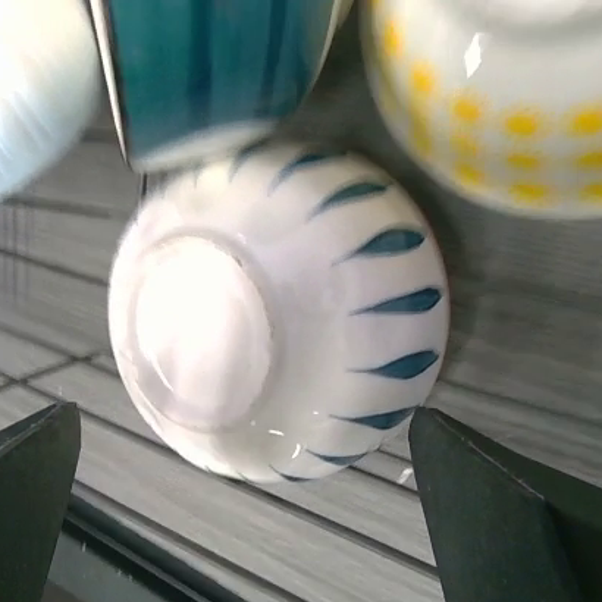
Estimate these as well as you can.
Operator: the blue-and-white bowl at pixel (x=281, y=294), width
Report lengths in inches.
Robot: I'd put it at 4.0 inches.
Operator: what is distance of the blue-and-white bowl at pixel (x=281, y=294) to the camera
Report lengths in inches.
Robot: Roughly 5.7 inches from the viewpoint.
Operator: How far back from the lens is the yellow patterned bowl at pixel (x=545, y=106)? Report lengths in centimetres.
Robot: Depth: 11.6 centimetres.
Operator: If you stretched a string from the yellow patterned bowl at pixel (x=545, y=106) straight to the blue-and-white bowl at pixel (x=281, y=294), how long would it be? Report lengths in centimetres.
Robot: Roughly 7.0 centimetres in a straight line.
